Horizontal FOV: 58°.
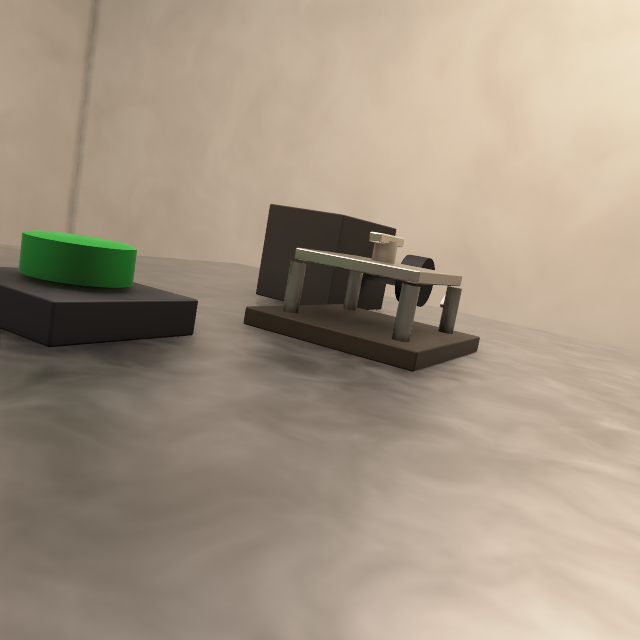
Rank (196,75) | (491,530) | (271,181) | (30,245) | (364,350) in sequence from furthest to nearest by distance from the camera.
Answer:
(196,75) > (271,181) > (364,350) > (30,245) > (491,530)

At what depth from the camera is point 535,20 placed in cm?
200.3

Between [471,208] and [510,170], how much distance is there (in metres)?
0.187

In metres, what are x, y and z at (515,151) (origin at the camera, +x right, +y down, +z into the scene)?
(0.699, -0.603, 2.051)

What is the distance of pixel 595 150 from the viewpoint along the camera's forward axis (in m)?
1.923

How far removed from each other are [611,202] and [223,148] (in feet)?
5.542

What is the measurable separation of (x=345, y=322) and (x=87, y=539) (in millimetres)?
417

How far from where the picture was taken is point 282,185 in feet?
8.374

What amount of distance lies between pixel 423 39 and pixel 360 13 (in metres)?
0.315

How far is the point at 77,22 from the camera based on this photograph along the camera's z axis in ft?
10.018

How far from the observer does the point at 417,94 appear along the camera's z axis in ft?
7.303

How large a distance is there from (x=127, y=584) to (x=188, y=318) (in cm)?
32.0

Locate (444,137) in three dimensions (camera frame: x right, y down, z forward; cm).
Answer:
(47.3, -69.3, 217.9)

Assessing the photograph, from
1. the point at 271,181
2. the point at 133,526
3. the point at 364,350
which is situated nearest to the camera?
the point at 133,526

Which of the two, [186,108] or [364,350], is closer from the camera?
[364,350]

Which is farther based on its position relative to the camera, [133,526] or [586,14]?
[586,14]

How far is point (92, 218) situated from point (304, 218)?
108.15 inches

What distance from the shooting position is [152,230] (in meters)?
2.961

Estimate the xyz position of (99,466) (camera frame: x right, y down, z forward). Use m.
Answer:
(-0.080, 0.053, 0.209)

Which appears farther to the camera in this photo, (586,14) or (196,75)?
(196,75)

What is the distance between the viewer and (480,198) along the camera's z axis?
2.119 metres

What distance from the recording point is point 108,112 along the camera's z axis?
10.151 feet

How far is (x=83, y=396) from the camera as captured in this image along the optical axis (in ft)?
0.915
